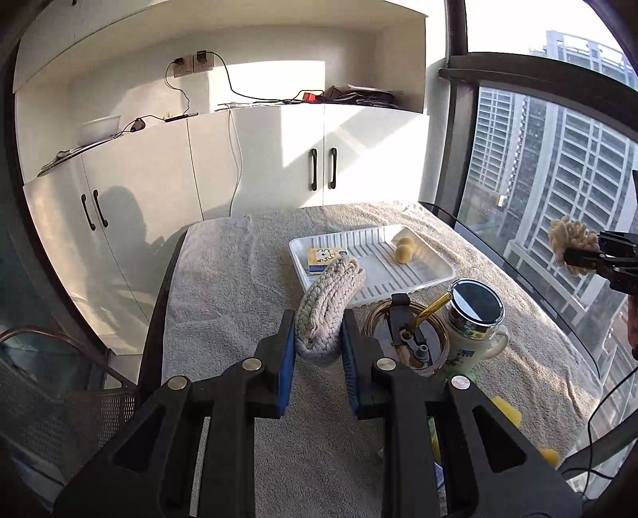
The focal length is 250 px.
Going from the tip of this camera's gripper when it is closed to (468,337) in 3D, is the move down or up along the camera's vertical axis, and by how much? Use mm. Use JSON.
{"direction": "down", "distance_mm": 50}

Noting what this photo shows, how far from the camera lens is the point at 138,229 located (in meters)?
0.64

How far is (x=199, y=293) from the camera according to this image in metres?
0.40

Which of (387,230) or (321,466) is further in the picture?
(387,230)

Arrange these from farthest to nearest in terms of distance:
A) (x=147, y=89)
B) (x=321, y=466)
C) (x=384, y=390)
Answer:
(x=147, y=89) → (x=321, y=466) → (x=384, y=390)

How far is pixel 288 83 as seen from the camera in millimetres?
863

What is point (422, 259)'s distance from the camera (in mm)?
474

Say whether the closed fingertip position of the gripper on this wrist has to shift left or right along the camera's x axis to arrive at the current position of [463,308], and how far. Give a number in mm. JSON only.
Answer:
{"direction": "right", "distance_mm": 150}

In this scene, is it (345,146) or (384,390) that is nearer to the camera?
(384,390)

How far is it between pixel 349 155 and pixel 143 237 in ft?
2.34

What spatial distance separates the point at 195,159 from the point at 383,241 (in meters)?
0.55

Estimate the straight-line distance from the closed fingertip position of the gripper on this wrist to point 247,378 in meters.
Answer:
0.07

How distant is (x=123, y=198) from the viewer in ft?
1.86

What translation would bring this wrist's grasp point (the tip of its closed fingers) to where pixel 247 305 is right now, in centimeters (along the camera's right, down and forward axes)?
(-11.0, 4.7, 24.8)

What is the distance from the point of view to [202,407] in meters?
0.06

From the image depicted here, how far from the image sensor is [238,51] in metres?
0.72

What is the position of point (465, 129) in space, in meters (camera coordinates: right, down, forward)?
(0.527, -0.442, 0.671)

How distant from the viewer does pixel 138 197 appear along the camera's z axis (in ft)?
1.92

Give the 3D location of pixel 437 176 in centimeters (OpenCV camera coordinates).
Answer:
(45.3, -29.2, 81.2)

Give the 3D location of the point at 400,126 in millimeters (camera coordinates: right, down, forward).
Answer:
(276, -418, 696)

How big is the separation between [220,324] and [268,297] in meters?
0.09

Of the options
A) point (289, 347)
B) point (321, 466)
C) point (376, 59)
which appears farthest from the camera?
point (376, 59)

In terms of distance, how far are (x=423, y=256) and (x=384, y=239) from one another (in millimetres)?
99

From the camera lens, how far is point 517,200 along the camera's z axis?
691 mm

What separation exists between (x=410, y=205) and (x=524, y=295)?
1.449ft

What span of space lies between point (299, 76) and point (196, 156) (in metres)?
0.62
